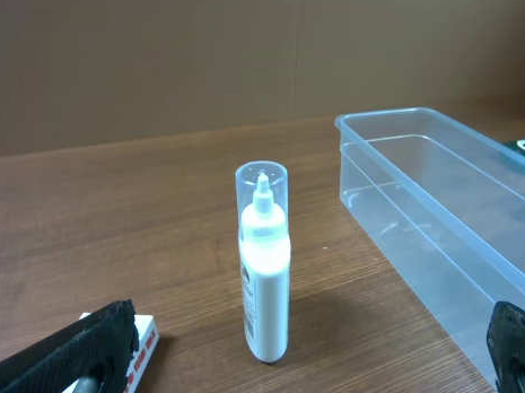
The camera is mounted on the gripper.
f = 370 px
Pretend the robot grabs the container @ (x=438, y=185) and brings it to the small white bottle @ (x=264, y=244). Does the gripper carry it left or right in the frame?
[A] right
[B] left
B
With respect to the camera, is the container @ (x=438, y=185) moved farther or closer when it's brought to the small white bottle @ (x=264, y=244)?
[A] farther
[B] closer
B
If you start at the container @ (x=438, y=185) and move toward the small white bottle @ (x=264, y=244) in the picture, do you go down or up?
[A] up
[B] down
B
